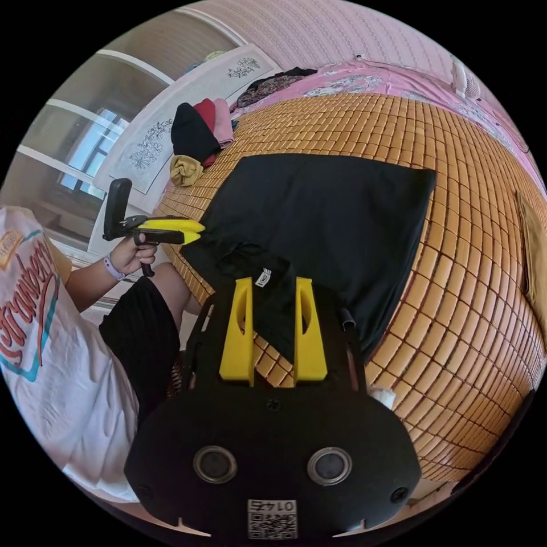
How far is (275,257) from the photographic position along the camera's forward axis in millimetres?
229

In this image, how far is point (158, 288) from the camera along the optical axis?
0.368m

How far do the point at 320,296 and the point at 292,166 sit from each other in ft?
0.906

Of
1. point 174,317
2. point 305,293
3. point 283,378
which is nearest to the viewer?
point 305,293

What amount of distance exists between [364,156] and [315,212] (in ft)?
0.479

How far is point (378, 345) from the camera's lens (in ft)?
0.473

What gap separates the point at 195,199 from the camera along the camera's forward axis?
0.441 m

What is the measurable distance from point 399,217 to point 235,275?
25.3 cm

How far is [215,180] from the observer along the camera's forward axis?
0.405 meters

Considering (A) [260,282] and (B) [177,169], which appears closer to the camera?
(A) [260,282]

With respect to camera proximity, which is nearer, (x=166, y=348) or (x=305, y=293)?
(x=305, y=293)

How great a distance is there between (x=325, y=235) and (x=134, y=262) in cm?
32.5

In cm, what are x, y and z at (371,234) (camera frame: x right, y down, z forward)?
(11.7, -5.4, 16.8)

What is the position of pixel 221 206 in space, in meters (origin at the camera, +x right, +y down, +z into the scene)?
(-0.121, -0.163, 0.328)

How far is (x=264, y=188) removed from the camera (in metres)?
0.276

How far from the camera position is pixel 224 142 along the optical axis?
0.425 m

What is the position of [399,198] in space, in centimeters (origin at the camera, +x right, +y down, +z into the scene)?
(16.2, -10.4, 15.4)

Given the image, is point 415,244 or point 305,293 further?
point 415,244

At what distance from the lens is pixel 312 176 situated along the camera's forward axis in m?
0.229

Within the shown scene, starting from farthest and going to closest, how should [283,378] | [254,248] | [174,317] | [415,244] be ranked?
[174,317], [254,248], [283,378], [415,244]

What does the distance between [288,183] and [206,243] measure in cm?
20.7

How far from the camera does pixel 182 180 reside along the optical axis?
0.503 metres

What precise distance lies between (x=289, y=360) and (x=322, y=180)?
265mm
